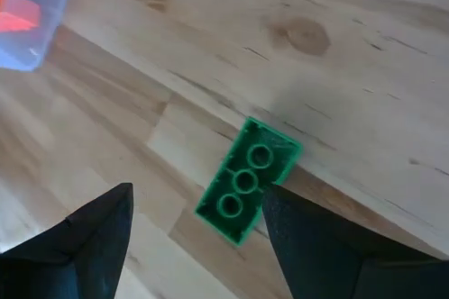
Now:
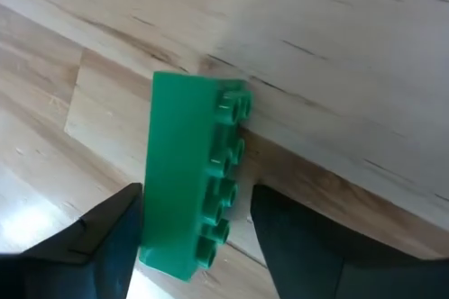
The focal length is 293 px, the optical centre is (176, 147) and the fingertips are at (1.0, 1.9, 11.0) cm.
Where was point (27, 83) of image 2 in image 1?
[123, 109]
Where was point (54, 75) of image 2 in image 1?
[146, 106]
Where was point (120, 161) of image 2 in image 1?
[187, 171]
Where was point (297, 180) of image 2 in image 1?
[308, 187]
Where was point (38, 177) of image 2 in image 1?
[115, 178]
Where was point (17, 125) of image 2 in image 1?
[108, 137]
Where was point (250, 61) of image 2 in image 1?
[283, 113]
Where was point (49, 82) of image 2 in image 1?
[141, 110]
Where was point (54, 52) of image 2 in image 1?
[149, 91]
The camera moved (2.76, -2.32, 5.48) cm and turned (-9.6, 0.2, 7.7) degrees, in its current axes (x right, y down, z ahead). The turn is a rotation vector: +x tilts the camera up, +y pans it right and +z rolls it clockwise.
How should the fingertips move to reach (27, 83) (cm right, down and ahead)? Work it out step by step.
In image 1: (123, 109)
Lens distortion: small
Corrected for the turn = (123, 109) rotated by (9.6, -0.2, -7.7) degrees = (112, 66)
Disparity in x = 112 − 27 = 85 px
Pixels from centre = 112 − 176 = -64 px
Depth = (focal length × move right − pixels from centre × move ahead) / disparity = (293 × 2.76 − (-64) × 5.48) / 85 = (808.68 − (-350.72)) / 85 = 1159.4 / 85 = 13.6 cm
Right of the camera = (x − centre x) × depth / focal length = (27 − 176) × 13.6 / 293 = -6.9 cm
Down from the camera = (y − centre y) × depth / focal length = (83 − 147) × 13.6 / 293 = -3.0 cm
From the fingertips = (right, down, depth) − fingertips = (-6.9, -3.0, 13.6) − (1.0, 1.9, 11.0) = (-7.9, -4.9, 2.6) cm
Between the fingers? no
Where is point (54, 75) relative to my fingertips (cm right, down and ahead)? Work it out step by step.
In image 1: (146, 106)
Lens distortion: small
Corrected for the turn = (146, 106) rotated by (9.6, -0.2, -7.7) degrees = (135, 59)
Disparity in x = 135 − 54 = 81 px
Pixels from centre = 135 − 176 = -41 px
Depth = (focal length × move right − pixels from centre × move ahead) / disparity = (293 × 2.76 − (-41) × 5.48) / 81 = (808.68 − (-224.68)) / 81 = 1033.36 / 81 = 12.8 cm
Right of the camera = (x − centre x) × depth / focal length = (54 − 176) × 12.8 / 293 = -5.3 cm
Down from the camera = (y − centre y) × depth / focal length = (75 − 147) × 12.8 / 293 = -3.1 cm
From the fingertips = (right, down, depth) − fingertips = (-5.3, -3.1, 12.8) − (1.0, 1.9, 11.0) = (-6.3, -5.0, 1.8) cm
Between the fingers? no
